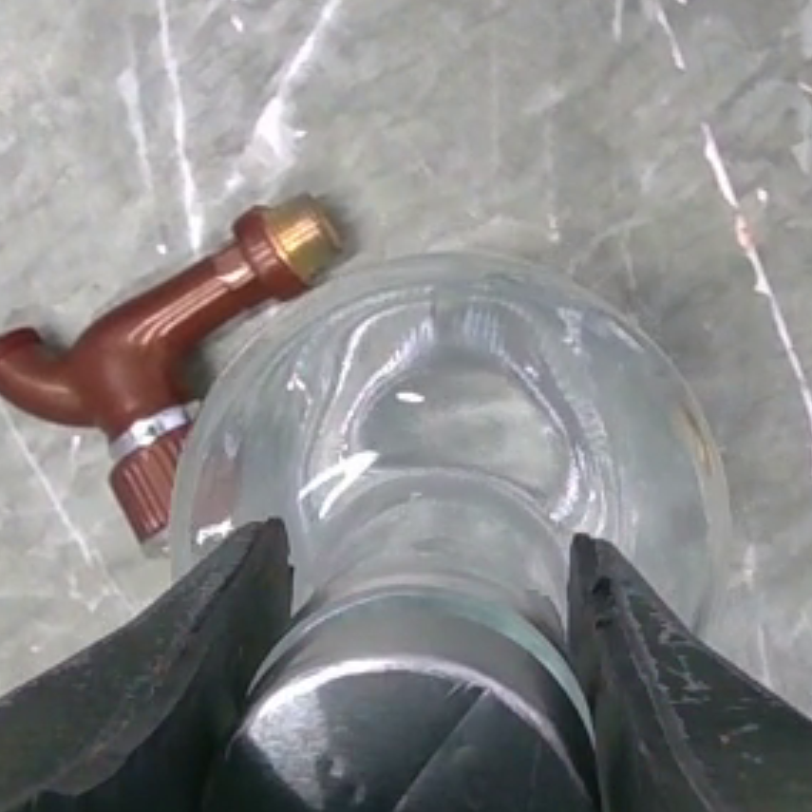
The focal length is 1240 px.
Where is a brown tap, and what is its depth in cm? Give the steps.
Position in the image: (101, 386)
Edge pixels: (91, 426), (319, 206)
Size in pixels = √((319 - 91)² + (426 - 206)²) = 317 px
Physical size ≈ 8.7 cm
Distance from the camera = focal length · physical size / size in pixels = 1240 · 8.7 / 317 = 34.0 cm
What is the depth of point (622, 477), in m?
0.194
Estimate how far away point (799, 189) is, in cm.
34.3
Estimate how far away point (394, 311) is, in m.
0.191
